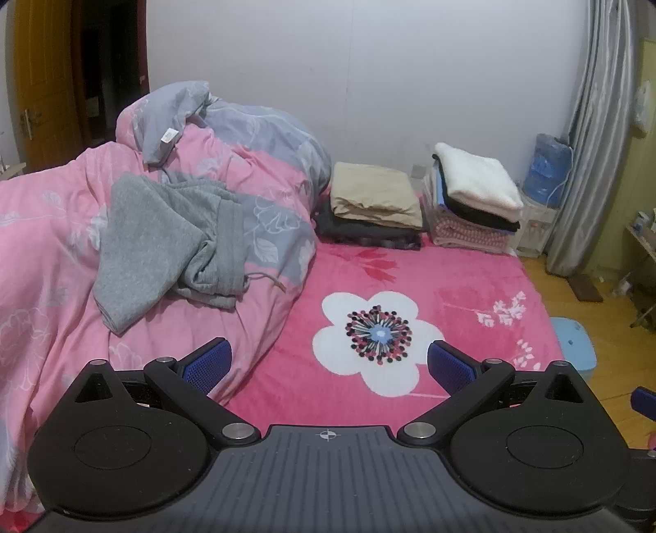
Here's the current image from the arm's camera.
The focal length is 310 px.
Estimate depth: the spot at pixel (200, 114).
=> 25.6 in from the camera.
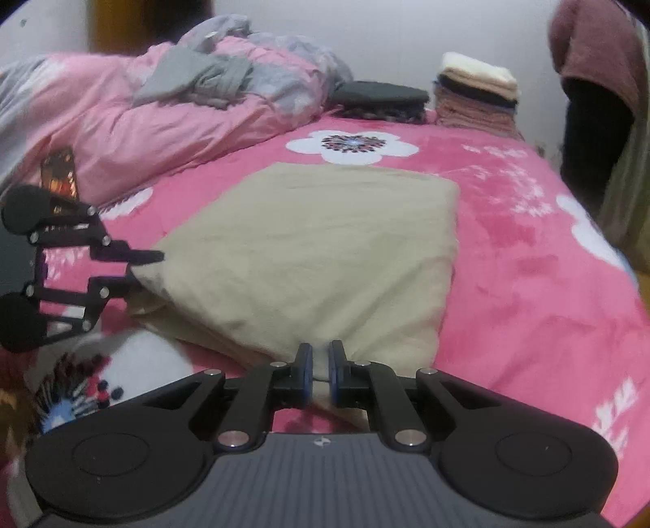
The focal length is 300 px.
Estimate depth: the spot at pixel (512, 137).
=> 25.5 in from the camera.
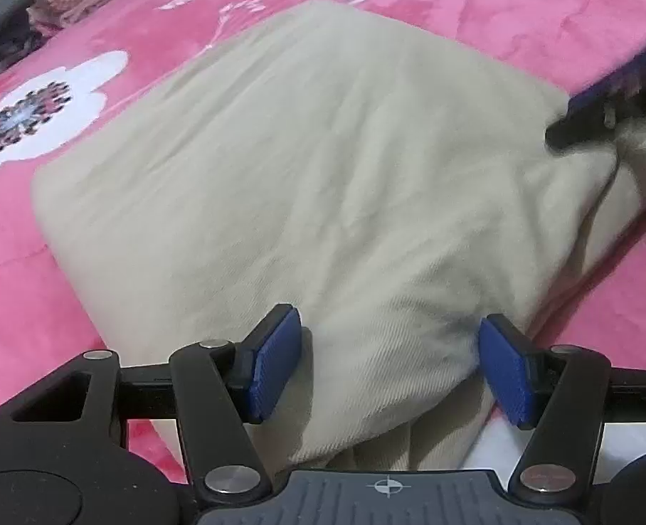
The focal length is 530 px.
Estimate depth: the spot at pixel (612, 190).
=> 7.2 in from the camera.
